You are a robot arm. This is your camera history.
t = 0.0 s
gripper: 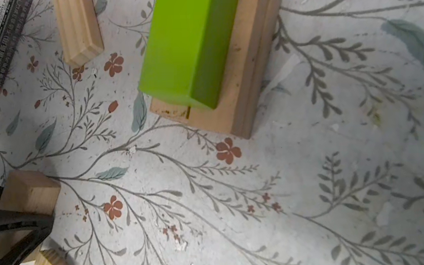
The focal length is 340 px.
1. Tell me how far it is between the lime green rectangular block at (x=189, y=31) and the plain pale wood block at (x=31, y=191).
Approx. 6.1 in
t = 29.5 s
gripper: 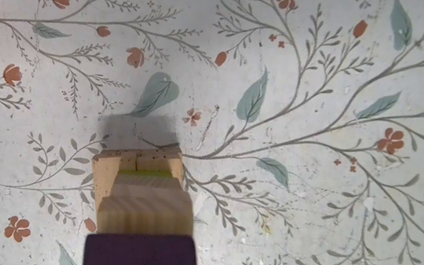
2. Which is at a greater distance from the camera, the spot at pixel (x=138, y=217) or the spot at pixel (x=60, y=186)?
The spot at pixel (x=60, y=186)
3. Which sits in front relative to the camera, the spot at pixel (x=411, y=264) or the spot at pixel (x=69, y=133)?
The spot at pixel (x=69, y=133)
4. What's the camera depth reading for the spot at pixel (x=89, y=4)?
Approx. 7.7 in
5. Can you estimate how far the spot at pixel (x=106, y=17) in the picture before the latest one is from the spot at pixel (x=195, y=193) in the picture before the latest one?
Approx. 5.6 in
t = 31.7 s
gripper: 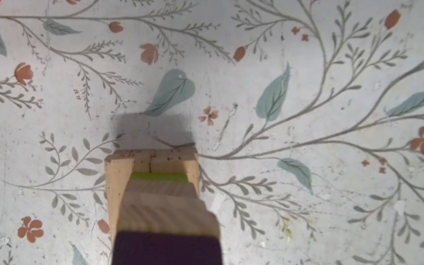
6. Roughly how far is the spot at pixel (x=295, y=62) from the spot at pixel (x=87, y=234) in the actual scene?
Approx. 6.3 in
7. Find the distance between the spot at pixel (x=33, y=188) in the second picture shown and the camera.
Approx. 7.9 in
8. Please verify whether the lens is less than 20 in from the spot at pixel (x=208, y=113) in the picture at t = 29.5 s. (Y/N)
Y
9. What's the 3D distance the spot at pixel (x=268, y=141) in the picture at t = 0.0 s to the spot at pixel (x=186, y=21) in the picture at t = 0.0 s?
Approx. 3.0 in
